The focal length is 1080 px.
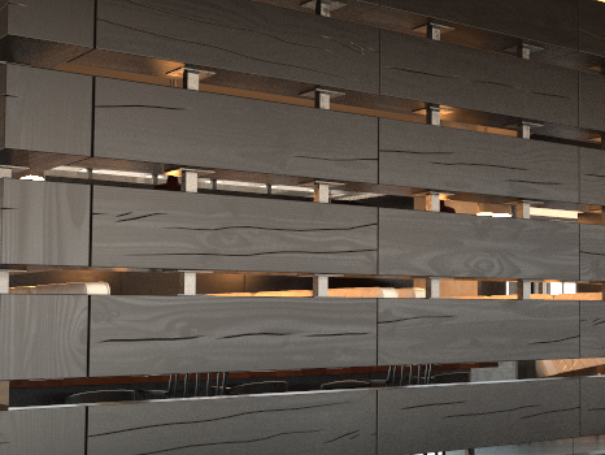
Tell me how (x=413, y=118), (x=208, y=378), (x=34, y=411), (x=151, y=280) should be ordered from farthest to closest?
(x=151, y=280), (x=413, y=118), (x=208, y=378), (x=34, y=411)

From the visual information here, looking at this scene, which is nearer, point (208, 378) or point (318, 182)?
point (208, 378)

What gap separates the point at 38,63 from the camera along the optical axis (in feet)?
14.2

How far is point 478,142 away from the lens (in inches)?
194

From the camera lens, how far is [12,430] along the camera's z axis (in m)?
3.82

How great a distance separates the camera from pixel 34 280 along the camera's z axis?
9.81m

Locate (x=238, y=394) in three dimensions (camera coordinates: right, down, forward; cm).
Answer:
(-23, 65, 430)

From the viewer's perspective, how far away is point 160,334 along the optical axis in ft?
13.4

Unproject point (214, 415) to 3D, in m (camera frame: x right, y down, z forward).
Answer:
(-0.31, 0.71, 4.18)

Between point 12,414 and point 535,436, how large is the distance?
2383 millimetres

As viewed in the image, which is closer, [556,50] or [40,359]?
[40,359]

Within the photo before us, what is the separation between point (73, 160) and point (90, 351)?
27.4 inches

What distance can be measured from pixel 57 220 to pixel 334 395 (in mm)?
1293

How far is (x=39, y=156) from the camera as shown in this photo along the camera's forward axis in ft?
13.3

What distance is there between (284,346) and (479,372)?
1.06m

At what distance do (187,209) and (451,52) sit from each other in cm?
148

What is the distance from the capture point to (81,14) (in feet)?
13.2

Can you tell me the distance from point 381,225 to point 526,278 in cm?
87

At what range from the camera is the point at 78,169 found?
10.2 meters

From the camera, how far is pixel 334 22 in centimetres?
457

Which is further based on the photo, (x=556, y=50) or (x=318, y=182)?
(x=556, y=50)

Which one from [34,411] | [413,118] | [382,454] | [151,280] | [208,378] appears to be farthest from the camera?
[151,280]

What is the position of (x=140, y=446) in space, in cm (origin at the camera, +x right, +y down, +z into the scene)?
(-56, 79, 403)
